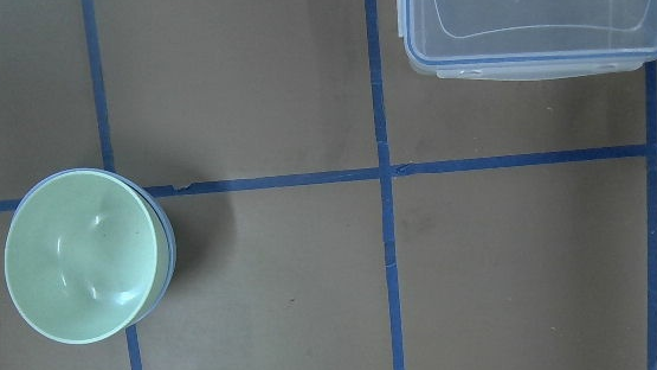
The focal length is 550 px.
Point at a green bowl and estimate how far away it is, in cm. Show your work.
Position in the image: (90, 248)
Edge pixels: (89, 170), (89, 342)
Size in the image = 342 - 170 = 172 px
Real size ~ 13.8 cm
Depth = focal length * real size / size in the image = 550 * 13.8 / 172 = 44.1 cm
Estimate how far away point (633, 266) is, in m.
0.496
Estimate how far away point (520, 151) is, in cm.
48.3
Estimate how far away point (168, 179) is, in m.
0.490
